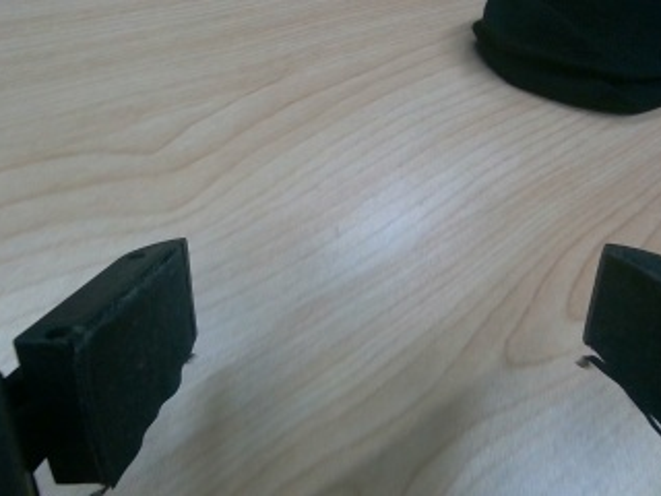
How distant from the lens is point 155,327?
0.080m

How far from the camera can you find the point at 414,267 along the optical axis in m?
0.138

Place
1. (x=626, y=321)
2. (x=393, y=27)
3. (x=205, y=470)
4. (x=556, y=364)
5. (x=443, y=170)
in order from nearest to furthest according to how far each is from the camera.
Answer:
(x=626, y=321)
(x=205, y=470)
(x=556, y=364)
(x=443, y=170)
(x=393, y=27)

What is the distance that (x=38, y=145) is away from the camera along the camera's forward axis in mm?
148

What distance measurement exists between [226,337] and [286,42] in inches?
5.18

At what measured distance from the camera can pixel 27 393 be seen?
6.2 cm

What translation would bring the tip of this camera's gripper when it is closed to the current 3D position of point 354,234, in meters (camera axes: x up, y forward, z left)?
(0.012, 0.029, 0.007)

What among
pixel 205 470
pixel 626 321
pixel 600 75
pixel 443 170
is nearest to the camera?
pixel 626 321

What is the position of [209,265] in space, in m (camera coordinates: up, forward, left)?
(-0.005, 0.131, 0.035)

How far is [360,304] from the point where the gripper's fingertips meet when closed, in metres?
0.019

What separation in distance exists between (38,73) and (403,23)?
0.152 meters

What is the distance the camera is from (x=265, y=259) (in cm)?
13.4

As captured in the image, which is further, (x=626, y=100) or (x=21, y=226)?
(x=626, y=100)

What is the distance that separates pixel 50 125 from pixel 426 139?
0.131 metres

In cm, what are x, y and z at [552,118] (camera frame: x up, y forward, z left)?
(5.4, 18.4, -9.3)

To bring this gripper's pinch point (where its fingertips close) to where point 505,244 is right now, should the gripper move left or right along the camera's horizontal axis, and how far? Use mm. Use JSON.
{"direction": "right", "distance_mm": 44}

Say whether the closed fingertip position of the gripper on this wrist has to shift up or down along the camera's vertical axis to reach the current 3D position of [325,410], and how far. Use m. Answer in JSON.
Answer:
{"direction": "down", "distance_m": 0.033}

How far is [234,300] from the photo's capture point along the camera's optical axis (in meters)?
0.126

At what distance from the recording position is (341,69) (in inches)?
7.29

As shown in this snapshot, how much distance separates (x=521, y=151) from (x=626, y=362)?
4.27 inches

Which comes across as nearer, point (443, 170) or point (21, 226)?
point (21, 226)

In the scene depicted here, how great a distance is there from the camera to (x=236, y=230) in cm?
13.8

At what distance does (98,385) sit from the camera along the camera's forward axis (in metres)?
0.064

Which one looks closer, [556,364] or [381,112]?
[556,364]

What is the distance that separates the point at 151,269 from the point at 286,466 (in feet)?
0.189

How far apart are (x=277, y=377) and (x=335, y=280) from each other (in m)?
0.033

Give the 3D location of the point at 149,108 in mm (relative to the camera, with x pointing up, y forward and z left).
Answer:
(49, 161, 64)
